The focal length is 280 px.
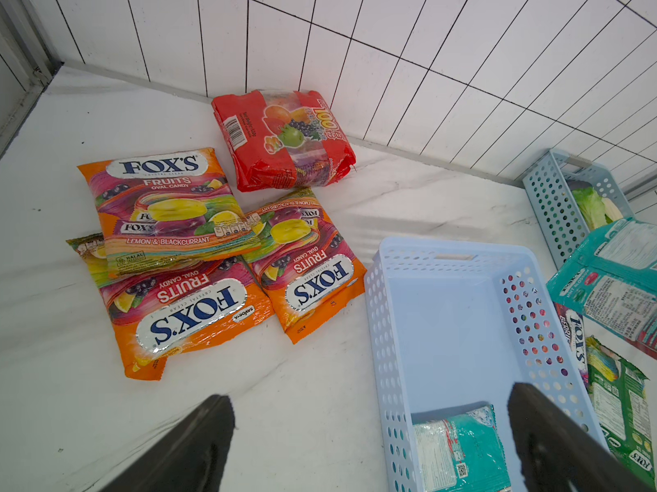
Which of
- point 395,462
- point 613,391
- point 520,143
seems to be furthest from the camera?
point 520,143

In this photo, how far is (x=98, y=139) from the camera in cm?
36.5

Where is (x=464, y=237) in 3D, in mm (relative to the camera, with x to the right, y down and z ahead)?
(249, -15, 482)

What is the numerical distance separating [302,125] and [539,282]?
0.384 metres

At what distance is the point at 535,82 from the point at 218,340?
22.70 inches

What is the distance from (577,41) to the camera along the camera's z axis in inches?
14.42

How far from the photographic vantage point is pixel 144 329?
26.5 cm

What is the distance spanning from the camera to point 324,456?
0.942 ft

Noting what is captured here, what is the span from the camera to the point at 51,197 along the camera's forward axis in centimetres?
32.3

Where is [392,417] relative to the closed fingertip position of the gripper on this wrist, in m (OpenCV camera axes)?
(0.059, 0.117, 0.189)

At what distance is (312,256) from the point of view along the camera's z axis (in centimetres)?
34.7

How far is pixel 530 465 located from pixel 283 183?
0.346 metres

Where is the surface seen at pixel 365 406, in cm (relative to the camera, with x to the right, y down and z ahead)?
(4.4, 17.4, 31.7)

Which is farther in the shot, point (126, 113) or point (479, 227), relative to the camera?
point (479, 227)

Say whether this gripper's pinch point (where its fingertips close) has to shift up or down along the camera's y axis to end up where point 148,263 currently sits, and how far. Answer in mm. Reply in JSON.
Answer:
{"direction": "up", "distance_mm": 35}

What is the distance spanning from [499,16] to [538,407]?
17.80 inches

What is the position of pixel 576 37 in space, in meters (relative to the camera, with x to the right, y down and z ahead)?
(0.352, -0.278, 0.362)

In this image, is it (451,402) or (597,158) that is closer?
(451,402)

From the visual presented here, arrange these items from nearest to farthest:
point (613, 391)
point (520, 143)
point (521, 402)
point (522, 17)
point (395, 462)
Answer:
point (521, 402) → point (395, 462) → point (522, 17) → point (613, 391) → point (520, 143)

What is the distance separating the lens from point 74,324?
280 mm

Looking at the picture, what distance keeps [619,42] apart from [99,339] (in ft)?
2.423

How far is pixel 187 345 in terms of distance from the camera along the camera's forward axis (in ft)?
0.916

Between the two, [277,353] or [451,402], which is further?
[451,402]

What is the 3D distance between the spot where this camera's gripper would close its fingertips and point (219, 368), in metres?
0.243

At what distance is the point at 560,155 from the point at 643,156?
211 mm

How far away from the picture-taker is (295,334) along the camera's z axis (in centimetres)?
31.1

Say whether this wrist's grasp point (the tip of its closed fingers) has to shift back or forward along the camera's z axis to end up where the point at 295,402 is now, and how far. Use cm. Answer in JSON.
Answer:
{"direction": "forward", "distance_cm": 20.5}
